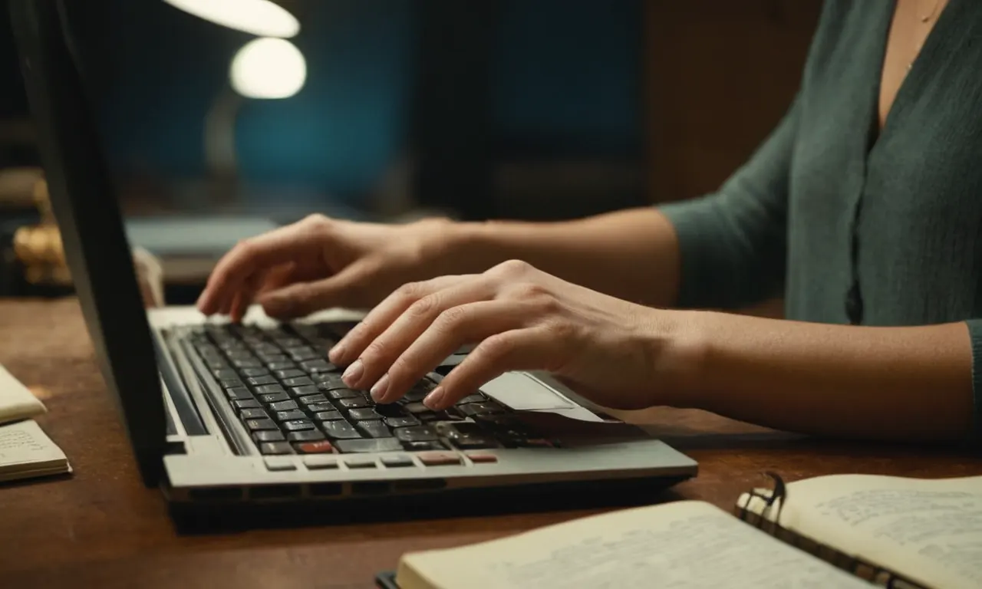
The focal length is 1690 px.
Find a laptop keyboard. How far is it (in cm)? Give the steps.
Pixel: (335, 409)
Endpoints: (193, 347), (550, 445)
Size in the image = √((550 − 193)² + (445 − 347)²) = 370 px
Physical size ≈ 18.4 cm
Distance = focal length × physical size / size in the image = 1690 × 18.4 / 370 = 84.0 cm
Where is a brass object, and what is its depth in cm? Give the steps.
Pixel: (42, 245)
Endpoints: (37, 182), (45, 284)
Size in the image = √((45 − 37)² + (284 − 182)²) = 102 px
Physical size ≈ 8.6 cm
Distance = focal length × physical size / size in the image = 1690 × 8.6 / 102 = 142.5 cm
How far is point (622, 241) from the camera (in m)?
1.246
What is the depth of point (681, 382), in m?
0.871
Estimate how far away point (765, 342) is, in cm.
88.4
